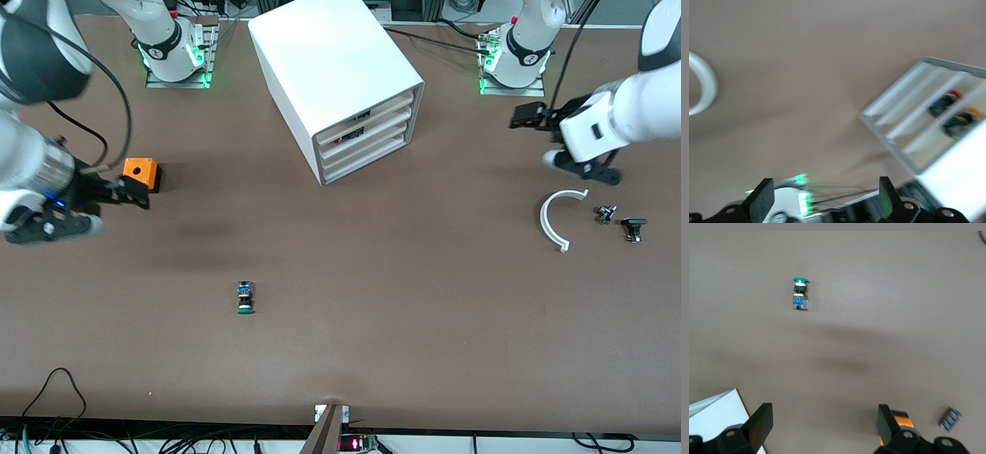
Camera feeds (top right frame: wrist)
[request] What is the white curved strip located at (703,84)'s position relative to the fingertips, in the tool frame?
[reply] Left 0.301 metres, up 0.108 metres, forward 0.253 metres
